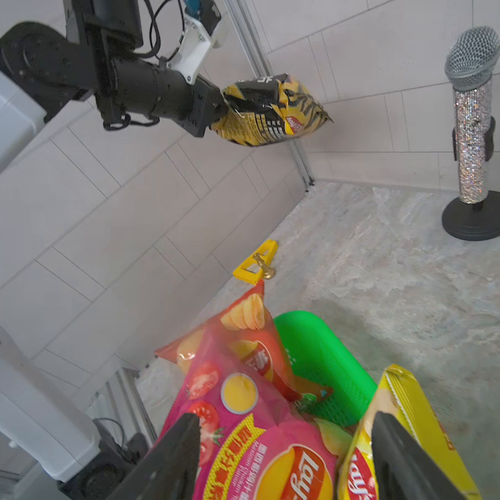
Does the magenta bag @ (243,433) have to move farther from or closer to the camera to get to the green basket @ (313,346)?
Farther
Which horizontal way, in image terms, does the magenta bag @ (243,433) need to be moved to align with the gripper?
Right
Toward which side edge of the image should the green basket @ (313,346) be moved to line up with the gripper?
Left
Tell me if the magenta bag @ (243,433) is up or down from the green basket @ (313,346) in this photo.
Down
